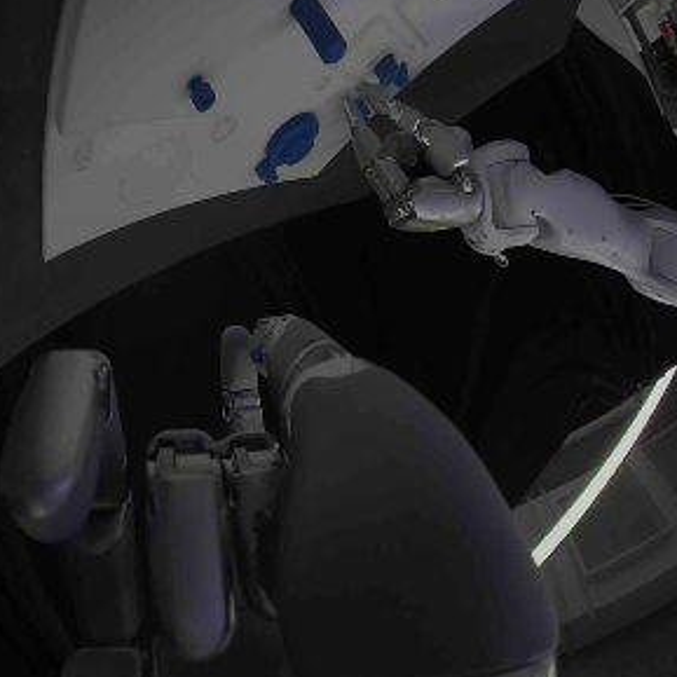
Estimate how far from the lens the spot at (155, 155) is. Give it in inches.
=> 7.8 inches
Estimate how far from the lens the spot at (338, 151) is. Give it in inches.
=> 17.5 inches
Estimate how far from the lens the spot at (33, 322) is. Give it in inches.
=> 8.6 inches
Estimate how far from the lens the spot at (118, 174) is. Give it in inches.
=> 7.2 inches
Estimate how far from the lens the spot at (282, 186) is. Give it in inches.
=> 17.8 inches
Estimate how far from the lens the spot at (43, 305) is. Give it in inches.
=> 8.6 inches
